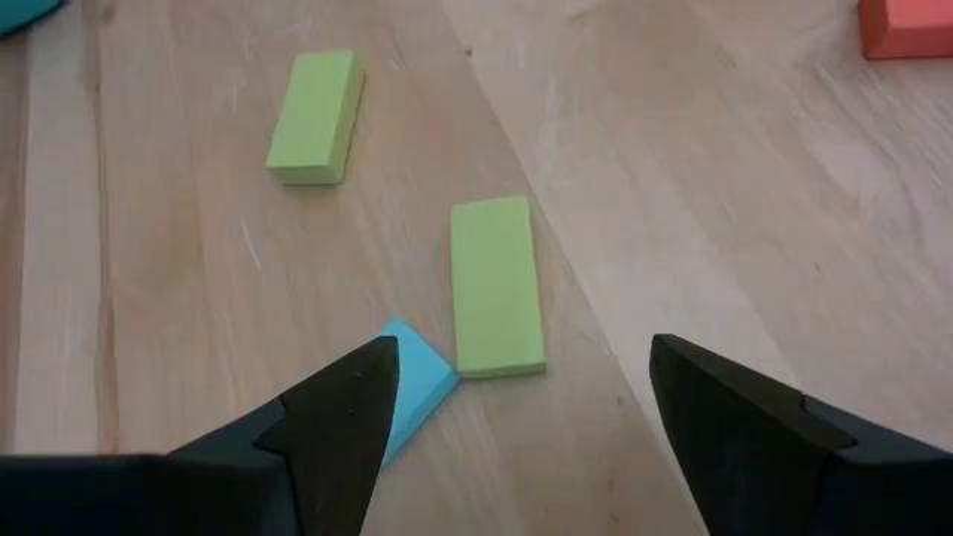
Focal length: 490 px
Would shifting the gripper to the right, as the camera sees it, shrink its sideways misalignment with the red block at (904, 24)? -> Yes
Would moving the gripper leftward in the image take it from the light blue block at (428, 377) toward the red block at (904, 24)? -> No
